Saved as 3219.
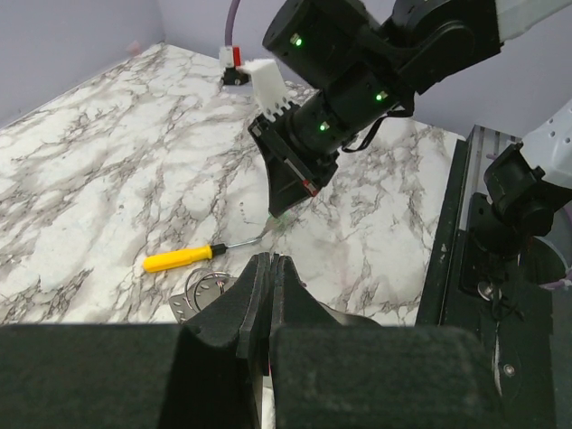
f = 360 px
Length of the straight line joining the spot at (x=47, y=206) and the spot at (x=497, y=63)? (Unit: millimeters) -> roughly 755 mm
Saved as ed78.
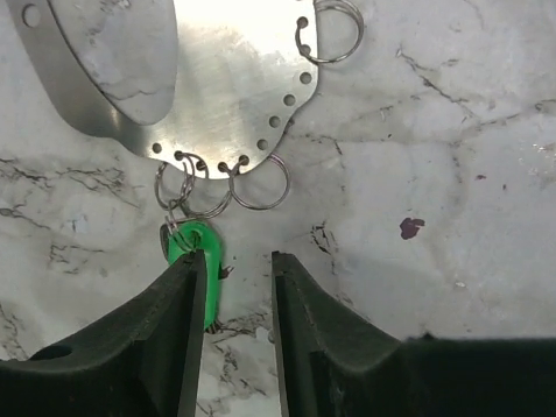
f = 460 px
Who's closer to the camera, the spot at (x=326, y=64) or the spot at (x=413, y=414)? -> the spot at (x=413, y=414)
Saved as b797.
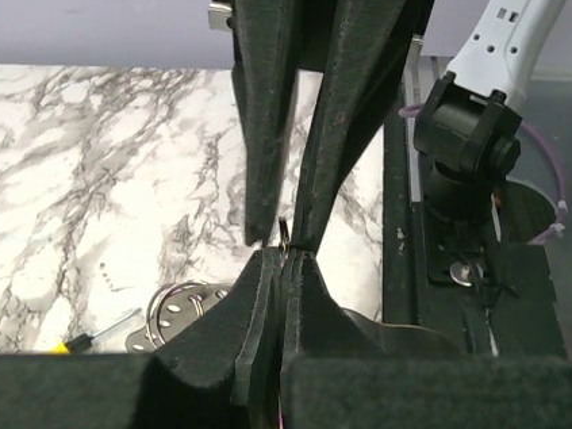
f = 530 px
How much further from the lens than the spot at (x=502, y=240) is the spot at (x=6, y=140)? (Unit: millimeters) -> roughly 163 mm
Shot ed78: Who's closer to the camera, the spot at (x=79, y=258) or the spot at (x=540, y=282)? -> the spot at (x=540, y=282)
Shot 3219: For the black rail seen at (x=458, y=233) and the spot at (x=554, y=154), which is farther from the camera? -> the black rail seen at (x=458, y=233)
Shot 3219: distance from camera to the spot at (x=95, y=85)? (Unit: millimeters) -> roughly 700 mm
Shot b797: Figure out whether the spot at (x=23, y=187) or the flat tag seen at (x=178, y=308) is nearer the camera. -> the flat tag seen at (x=178, y=308)
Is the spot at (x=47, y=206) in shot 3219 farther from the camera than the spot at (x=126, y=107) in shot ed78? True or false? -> true
